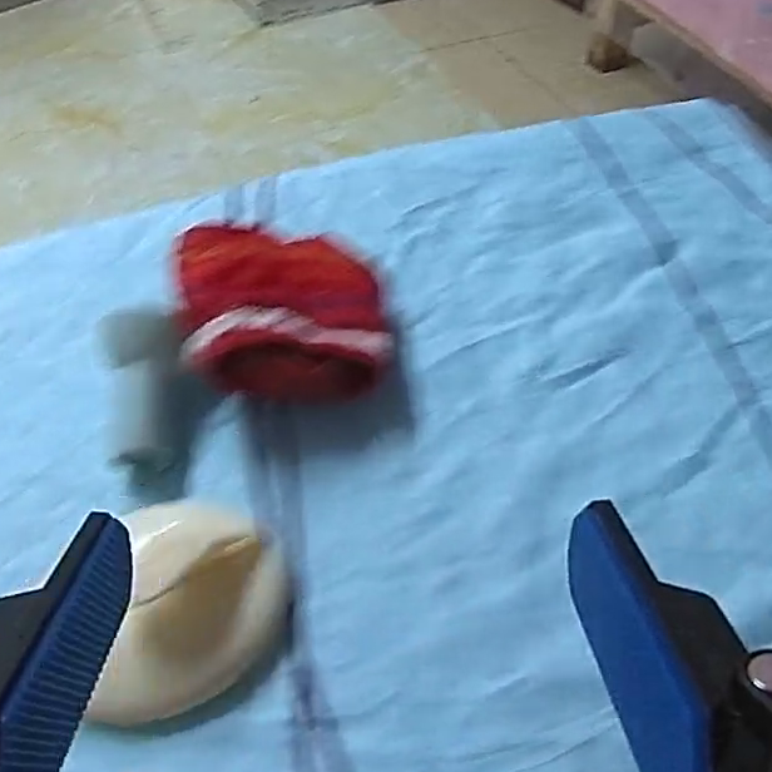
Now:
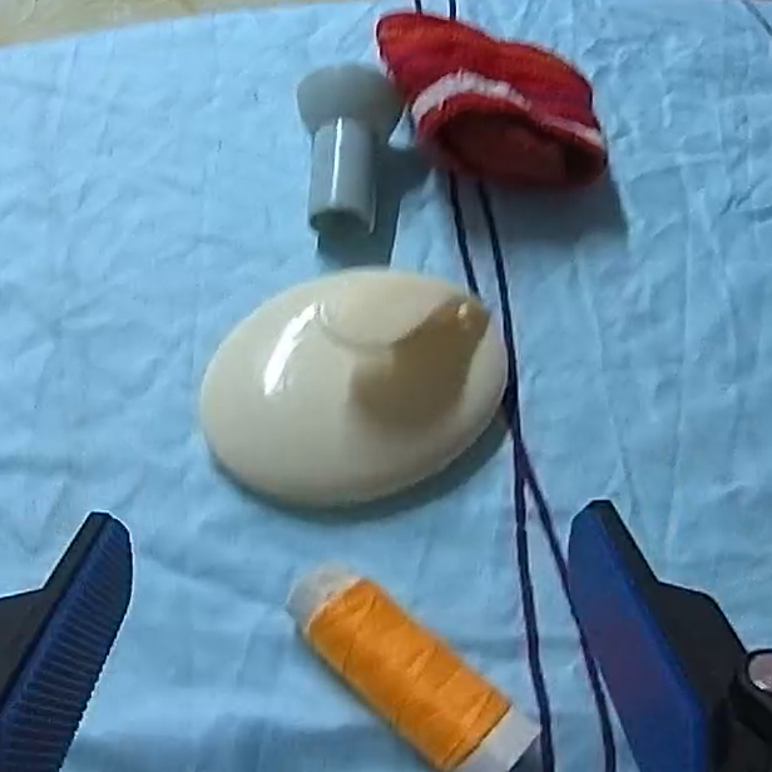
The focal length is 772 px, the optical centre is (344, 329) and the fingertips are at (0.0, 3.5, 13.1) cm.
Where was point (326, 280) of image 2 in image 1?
[128, 518]
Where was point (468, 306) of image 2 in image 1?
[238, 542]
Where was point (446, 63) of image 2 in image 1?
[223, 294]
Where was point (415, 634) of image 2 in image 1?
out of view
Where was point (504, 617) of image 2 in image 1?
out of view
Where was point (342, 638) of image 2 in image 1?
out of view
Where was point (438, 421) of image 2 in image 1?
[219, 647]
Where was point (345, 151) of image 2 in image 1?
[134, 395]
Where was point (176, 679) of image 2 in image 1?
out of view
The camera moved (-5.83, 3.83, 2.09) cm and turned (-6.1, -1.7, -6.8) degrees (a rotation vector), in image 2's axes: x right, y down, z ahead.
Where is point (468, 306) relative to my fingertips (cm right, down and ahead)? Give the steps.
Match in image 1: (238, 542)
Lens distortion: small
With the camera's turn undone = (238, 542) rotated by (6.1, 1.7, 6.8) degrees = (244, 443)
Parallax in x = 244 - 468 = -224 px
Pixels from centre = 244 - 344 = -100 px
Depth = (focal length * move right - pixels from centre * move ahead) / parallax = (772 * (-5.83) - (-100) * 2.09) / (-224) = (-4500.76 - (-209)) / (-224) = -4291.76 / (-224) = 19.2 cm
Right of the camera = (x - centre x) * depth / focal length = (468 - 344) * 19.2 / 772 = 3.1 cm
Down from the camera = (y - centre y) * depth / focal length = (306 - 329) * 19.2 / 772 = -0.6 cm
From the fingertips = (right, down, depth) - fingertips = (3.1, -0.6, 19.2) - (0.0, 3.5, 13.1) = (3.1, -4.1, 6.1) cm
Between the fingers? no
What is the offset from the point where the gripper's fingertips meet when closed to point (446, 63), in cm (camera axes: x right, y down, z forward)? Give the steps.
Match in image 1: (223, 294)
Lens distortion: small
With the camera's turn undone = (223, 294) rotated by (6.1, 1.7, 6.8) degrees = (255, 199)
Parallax in x = 255 - 446 = -191 px
Pixels from centre = 255 - 344 = -89 px
Depth = (focal length * move right - pixels from centre * move ahead) / parallax = (772 * (-5.83) - (-89) * 2.09) / (-191) = (-4500.76 - (-186.01)) / (-191) = -4314.75 / (-191) = 22.6 cm
Right of the camera ≈ 3.2 cm
Down from the camera ≈ -8.2 cm
From the fingertips = (right, down, depth) - fingertips = (3.2, -8.2, 22.6) - (0.0, 3.5, 13.1) = (3.2, -11.7, 9.5) cm
Between the fingers? no
